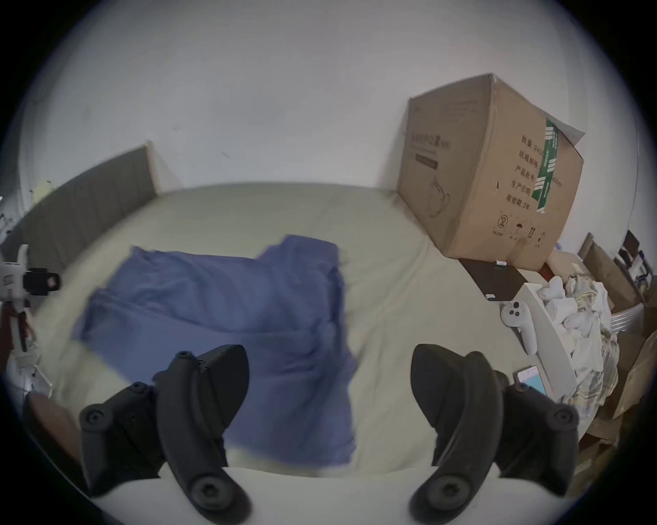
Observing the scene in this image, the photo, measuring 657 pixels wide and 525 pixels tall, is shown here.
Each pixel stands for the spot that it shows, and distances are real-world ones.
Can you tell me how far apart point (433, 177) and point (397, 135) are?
415 mm

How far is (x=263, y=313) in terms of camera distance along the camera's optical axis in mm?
295

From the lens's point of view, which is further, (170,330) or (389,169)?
(389,169)

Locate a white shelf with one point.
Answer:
(554, 336)

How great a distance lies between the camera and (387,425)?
0.566 ft

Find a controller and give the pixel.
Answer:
[515, 313]

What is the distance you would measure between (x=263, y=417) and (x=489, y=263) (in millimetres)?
654

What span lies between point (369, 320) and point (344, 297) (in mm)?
58

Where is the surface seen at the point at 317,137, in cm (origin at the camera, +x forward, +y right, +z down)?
(81.1, -5.1, -60.4)

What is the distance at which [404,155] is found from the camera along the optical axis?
2.656 ft

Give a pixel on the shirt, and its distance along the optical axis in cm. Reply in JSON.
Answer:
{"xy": [231, 313], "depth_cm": 29.0}

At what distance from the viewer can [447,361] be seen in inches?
2.65

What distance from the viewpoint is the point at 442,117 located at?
0.42 m

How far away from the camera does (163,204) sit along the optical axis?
73.9 cm

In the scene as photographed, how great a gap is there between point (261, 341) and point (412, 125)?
960 mm

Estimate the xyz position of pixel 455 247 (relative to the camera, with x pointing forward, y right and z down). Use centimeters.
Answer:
(45.4, 34.6, -4.0)

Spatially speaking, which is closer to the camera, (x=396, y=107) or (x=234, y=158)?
(x=396, y=107)

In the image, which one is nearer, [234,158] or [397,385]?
[397,385]

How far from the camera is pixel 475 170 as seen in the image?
1.086ft

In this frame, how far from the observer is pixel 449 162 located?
43.7 cm
